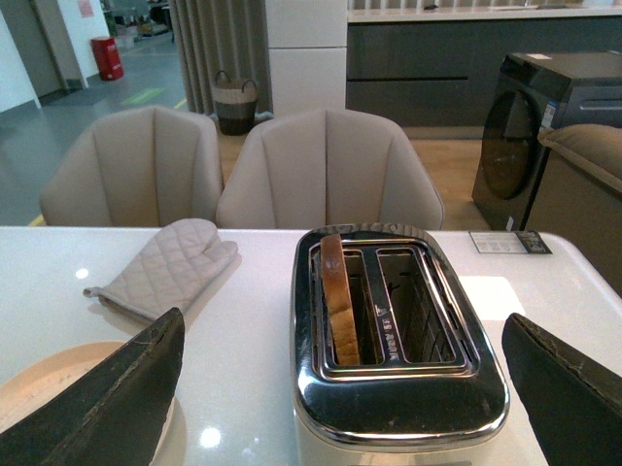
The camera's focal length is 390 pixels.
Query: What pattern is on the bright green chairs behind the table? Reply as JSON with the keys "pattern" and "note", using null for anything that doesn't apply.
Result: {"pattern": null, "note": "The chairs behind the table are beige, not bright green, and look plain."}
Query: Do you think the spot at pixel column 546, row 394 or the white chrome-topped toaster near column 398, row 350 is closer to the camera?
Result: spot at pixel column 546, row 394
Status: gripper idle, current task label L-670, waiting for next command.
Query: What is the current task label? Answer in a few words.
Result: L-670
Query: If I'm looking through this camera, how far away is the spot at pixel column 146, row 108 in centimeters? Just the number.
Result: 97.4
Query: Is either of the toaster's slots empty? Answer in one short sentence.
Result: Yes, the slot on the right is empty.
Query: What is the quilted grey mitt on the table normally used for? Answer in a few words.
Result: Protecting hands from heat
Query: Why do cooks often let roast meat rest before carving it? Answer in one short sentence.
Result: Resting helps the meat keep its juices when it is cut.
